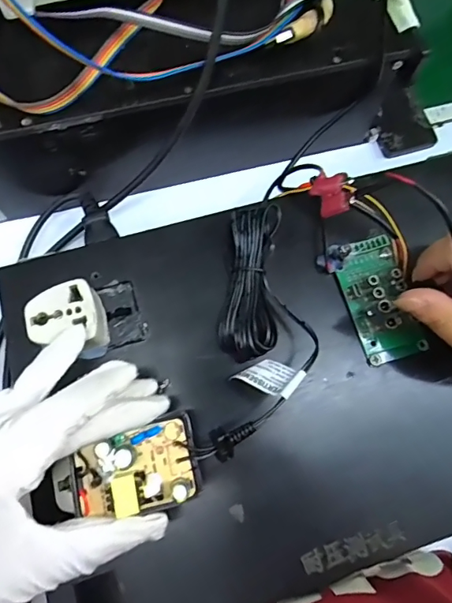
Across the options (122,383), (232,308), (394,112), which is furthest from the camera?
(394,112)

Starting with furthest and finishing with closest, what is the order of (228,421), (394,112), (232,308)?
(394,112)
(228,421)
(232,308)

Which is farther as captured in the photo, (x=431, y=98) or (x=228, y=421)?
(x=431, y=98)

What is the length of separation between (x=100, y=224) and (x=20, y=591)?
218mm

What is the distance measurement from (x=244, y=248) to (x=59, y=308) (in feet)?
0.378

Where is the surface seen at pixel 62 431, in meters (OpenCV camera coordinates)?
(-0.068, 0.053, 0.199)

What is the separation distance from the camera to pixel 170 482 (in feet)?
0.734

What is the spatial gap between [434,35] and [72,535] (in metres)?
1.349

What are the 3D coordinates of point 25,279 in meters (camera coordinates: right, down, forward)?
(-0.129, -0.014, 0.302)

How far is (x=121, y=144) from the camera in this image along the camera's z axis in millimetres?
338

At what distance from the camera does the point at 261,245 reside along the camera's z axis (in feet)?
0.957

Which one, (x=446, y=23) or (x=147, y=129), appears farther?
(x=446, y=23)

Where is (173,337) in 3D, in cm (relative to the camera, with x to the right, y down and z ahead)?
(-3.7, 2.4, 32.8)

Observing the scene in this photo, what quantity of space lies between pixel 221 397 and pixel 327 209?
147mm

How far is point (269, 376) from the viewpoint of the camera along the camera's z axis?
0.260m

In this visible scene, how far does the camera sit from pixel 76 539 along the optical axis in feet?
0.680

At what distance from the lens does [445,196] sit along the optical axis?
0.340 metres

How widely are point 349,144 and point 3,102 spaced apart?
266mm

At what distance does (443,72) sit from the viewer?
119.7 centimetres

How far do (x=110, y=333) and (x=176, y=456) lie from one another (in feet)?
0.318

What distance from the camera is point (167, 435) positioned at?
0.228 meters

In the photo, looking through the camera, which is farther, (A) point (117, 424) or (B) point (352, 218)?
(B) point (352, 218)

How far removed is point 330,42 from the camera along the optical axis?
1.002 feet
